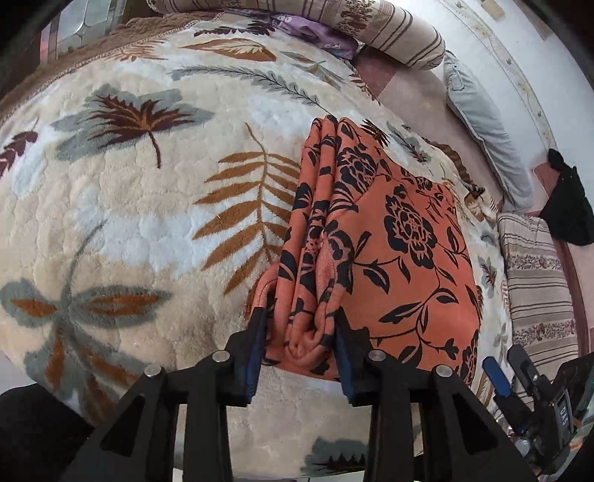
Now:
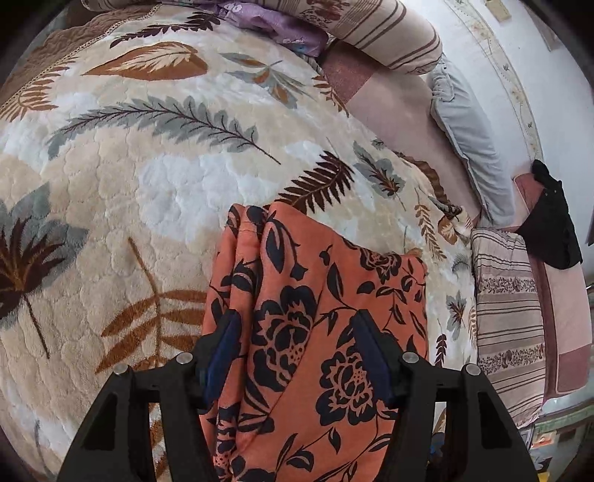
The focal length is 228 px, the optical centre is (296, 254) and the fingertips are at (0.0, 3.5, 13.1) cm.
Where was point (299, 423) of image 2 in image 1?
[373, 230]
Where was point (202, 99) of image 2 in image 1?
[279, 74]
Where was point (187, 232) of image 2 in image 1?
[283, 132]
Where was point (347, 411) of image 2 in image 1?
[409, 248]
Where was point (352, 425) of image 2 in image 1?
[416, 265]
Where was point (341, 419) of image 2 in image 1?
[406, 253]
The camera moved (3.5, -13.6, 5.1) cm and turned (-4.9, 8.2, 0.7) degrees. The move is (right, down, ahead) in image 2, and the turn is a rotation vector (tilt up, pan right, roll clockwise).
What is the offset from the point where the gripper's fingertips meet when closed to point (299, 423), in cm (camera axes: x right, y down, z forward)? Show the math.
Same point in image 1: (373, 230)
Lens distortion: too large to triangulate
Depth by eye ~ 11.1 cm
Right of the camera ~ 0.2 cm
Down from the camera ~ 10.3 cm
Offset = (right, down, depth) - fingertips = (0.2, 10.3, 11.1) - (0.0, 3.5, 13.1) = (0.2, 6.8, -2.0) cm
Would closing now pinch that exact spot? no
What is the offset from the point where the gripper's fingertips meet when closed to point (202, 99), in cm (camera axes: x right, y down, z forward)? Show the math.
Same point in image 1: (279, 74)
Lens distortion: too large to triangulate
Depth by eye ~ 19.6 cm
Right of the camera ~ -10.5 cm
Down from the camera ~ -17.5 cm
Offset = (right, down, depth) - fingertips = (-10.5, -17.5, 19.6) - (0.0, 3.5, 13.1) = (-10.5, -21.0, 6.5) cm
Would closing now pinch that exact spot? no
